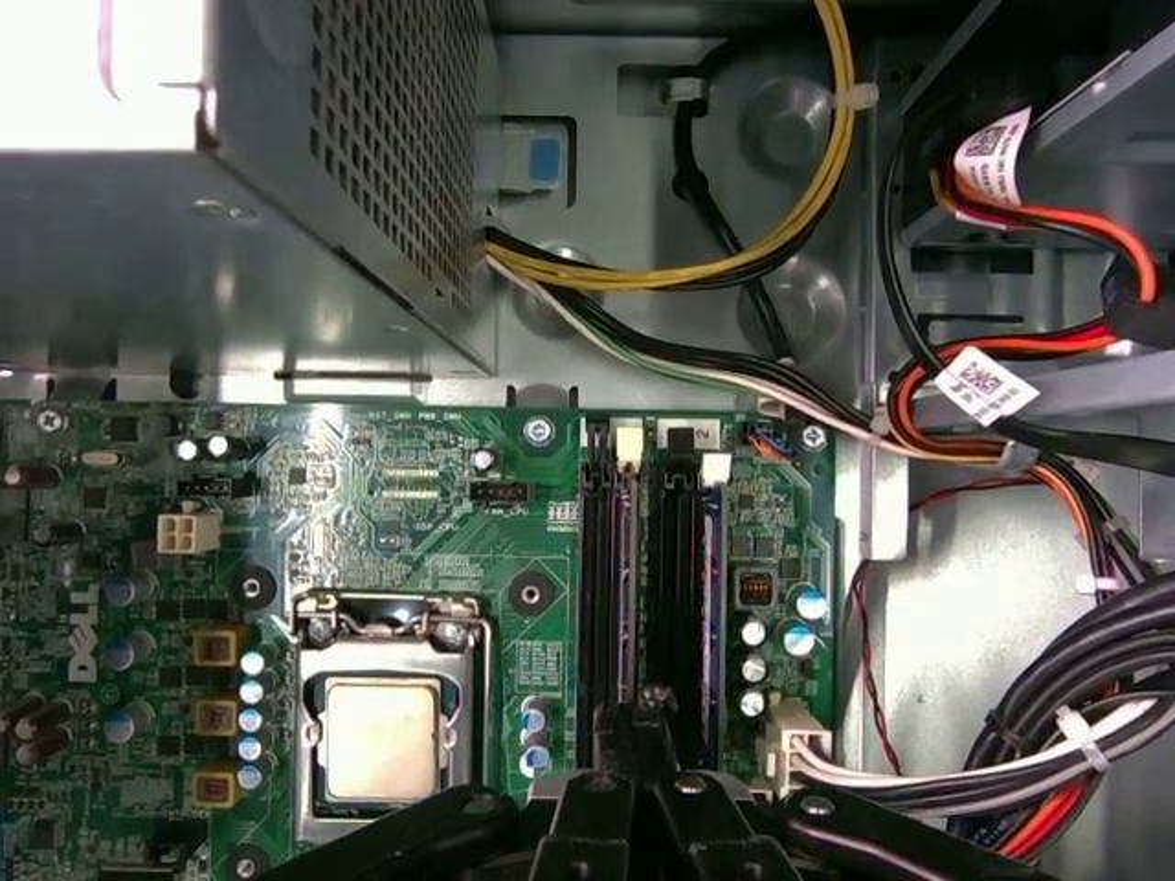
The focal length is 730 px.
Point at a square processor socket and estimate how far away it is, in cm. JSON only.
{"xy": [380, 753], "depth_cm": 18.8}
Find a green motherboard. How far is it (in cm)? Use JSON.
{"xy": [287, 623], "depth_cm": 19.4}
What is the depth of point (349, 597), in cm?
19.3
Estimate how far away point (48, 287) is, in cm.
10.0
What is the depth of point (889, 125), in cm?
19.9
